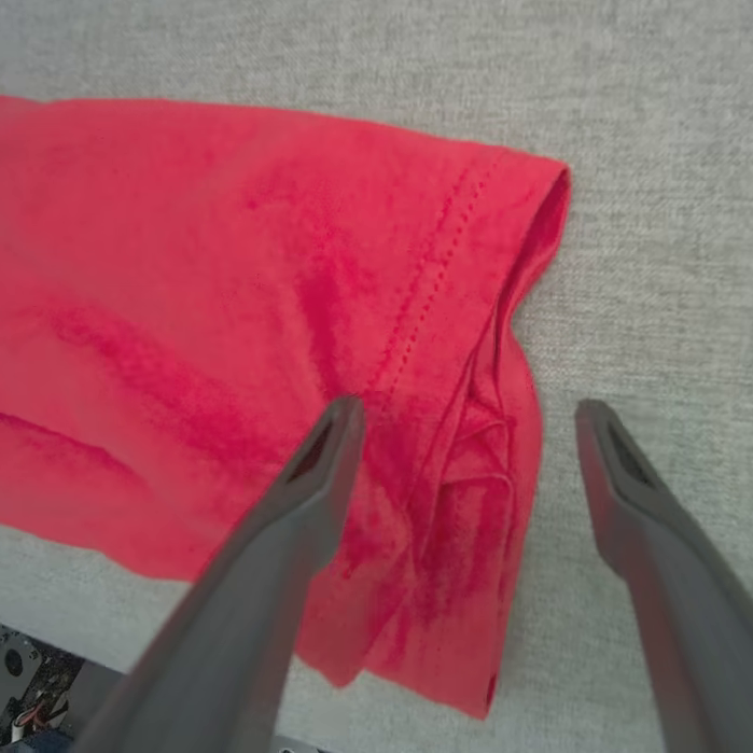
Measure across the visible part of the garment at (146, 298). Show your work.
True size ≈ 12.9 cm
Opposite edges: (100, 550), (183, 104)
Size in the image = √((183 − 100)² + (550 − 104)²) = 454 px
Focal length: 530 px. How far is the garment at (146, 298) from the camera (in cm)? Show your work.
Distance from the camera = focal length × true size / size in the image = 530 × 12.9 / 454 = 15.1 cm
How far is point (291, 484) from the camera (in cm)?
8.2
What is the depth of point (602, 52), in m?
0.109
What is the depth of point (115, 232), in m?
0.135
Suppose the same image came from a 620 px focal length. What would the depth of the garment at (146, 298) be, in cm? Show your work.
Distance from the camera = focal length × true size / size in the image = 620 × 12.9 / 454 = 17.6 cm
